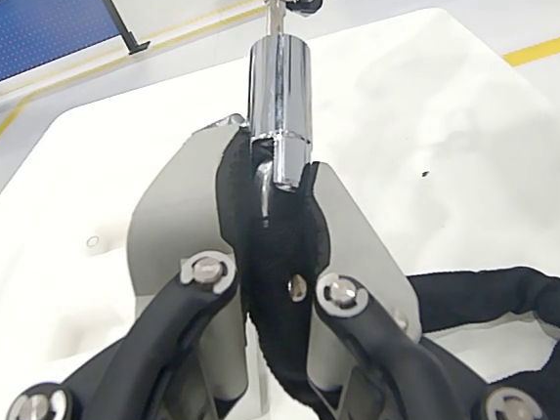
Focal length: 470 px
> What's the distance from my viewpoint to the chrome lock cylinder in centimetres? A rough figure will do.
Approximately 13cm.
